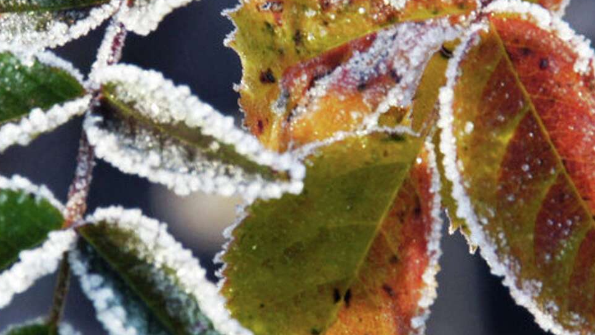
1. Compute the depth of the leaf stem located at 84,167 in camera coordinates.
around 0.107m
2. In the actual world, the leaf located at 567,194 is how far from the leaf stem located at 84,167?
around 0.036m
3. Let me check the distance from the surface at 397,33 to the surface at 520,45.
around 0.010m
4. What's the depth of the leaf located at 567,194 in this frame?
around 0.106m
5. What's the distance from my viewpoint to the surface at 397,33?
around 0.111m
6. What's the distance from my viewpoint to the surface at 585,173?
around 0.105m
7. I want to know how far the surface at 552,273 is from the camera.
around 0.105m
